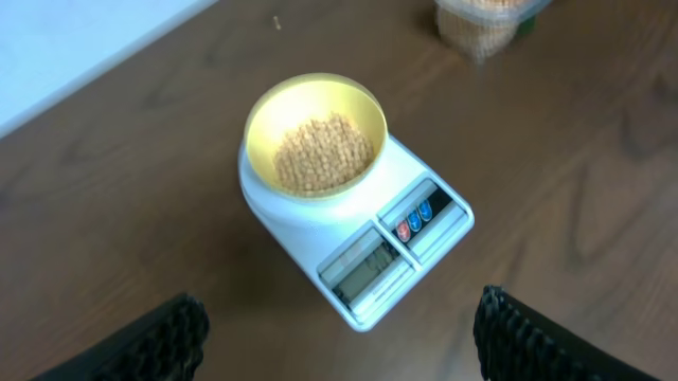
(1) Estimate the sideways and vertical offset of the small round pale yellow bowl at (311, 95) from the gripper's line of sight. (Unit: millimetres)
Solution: left by 28 mm; up by 10 mm
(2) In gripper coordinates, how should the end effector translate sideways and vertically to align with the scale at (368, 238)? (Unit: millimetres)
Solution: right by 24 mm; down by 103 mm
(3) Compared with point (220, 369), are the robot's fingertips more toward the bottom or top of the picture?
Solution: top
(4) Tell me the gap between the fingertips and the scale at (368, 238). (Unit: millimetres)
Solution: 216 mm
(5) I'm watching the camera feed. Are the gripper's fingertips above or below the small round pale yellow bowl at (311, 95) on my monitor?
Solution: below
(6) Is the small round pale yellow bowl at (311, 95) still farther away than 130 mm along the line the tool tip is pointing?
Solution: yes
